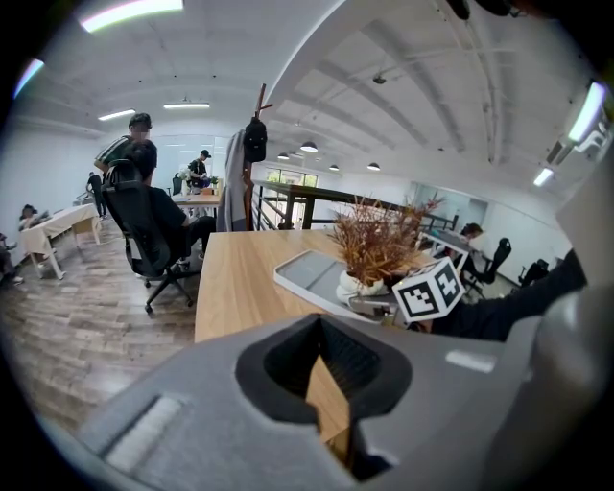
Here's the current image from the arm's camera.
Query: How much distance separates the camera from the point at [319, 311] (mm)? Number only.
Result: 319
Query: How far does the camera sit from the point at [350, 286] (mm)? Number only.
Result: 295
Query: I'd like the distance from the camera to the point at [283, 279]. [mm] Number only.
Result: 380
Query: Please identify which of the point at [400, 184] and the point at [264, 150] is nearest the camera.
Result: point at [264, 150]
